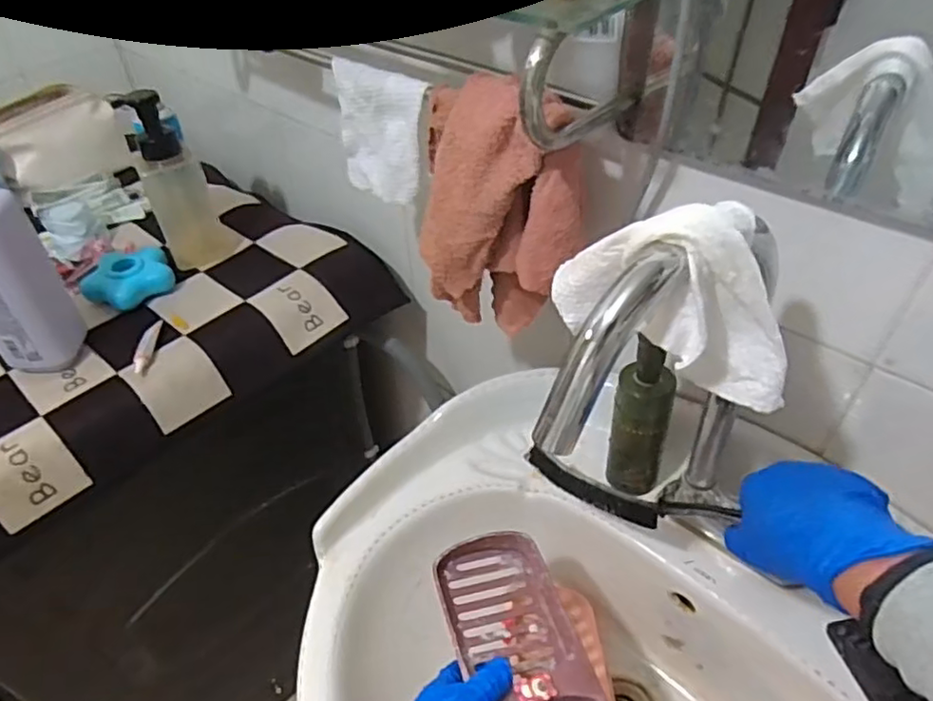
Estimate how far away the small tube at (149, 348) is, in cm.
67.5
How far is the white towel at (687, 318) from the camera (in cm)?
34.6
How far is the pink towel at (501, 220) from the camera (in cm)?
51.9
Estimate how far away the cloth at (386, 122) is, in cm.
56.1
